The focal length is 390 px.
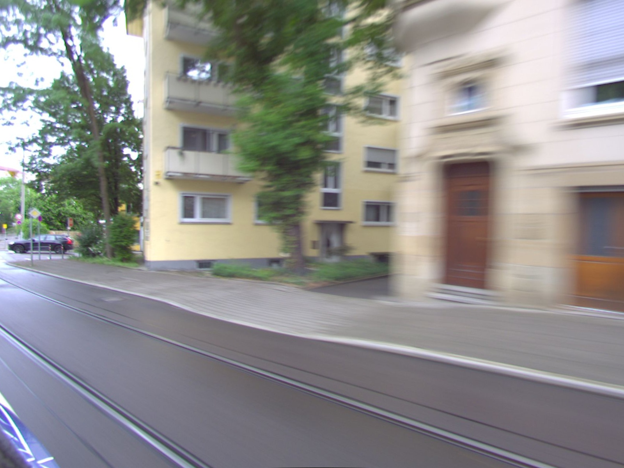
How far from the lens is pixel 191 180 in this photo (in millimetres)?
16334

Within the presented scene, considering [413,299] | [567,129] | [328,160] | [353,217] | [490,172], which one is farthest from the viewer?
[353,217]

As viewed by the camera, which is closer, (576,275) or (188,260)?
(576,275)

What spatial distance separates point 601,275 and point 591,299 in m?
0.44

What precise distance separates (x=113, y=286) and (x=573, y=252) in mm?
12746

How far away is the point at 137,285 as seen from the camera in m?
13.2

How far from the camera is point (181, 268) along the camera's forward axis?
57.2ft

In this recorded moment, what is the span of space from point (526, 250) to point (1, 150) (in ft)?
84.3

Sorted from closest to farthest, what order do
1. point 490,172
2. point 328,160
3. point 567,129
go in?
point 567,129 → point 490,172 → point 328,160

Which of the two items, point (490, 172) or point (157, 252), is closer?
point (490, 172)

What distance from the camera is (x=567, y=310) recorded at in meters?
6.63

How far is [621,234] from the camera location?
630 cm

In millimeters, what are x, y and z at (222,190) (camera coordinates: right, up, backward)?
(-4120, 1952, -18069)

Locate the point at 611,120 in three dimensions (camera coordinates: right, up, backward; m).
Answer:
(4.83, 1.78, -6.14)

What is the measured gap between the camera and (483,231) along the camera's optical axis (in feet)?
26.0

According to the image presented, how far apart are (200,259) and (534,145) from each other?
14.4 meters

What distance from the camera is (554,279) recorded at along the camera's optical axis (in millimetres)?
6595

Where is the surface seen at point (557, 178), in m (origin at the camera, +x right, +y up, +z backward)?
(4.20, 0.93, -6.55)

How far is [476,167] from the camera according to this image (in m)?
7.93

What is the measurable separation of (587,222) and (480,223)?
6.07 feet

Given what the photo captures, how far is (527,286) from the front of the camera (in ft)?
22.6

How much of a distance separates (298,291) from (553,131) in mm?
6988

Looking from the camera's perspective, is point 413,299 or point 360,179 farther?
point 360,179
